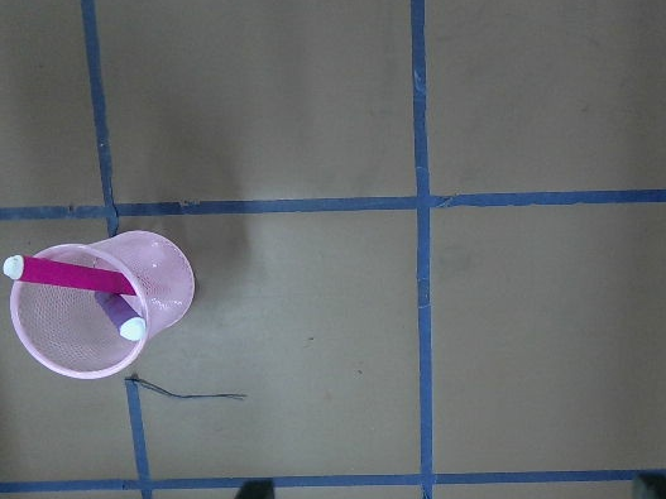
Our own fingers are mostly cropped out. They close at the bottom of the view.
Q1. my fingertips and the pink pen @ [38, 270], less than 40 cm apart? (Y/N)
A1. Y.

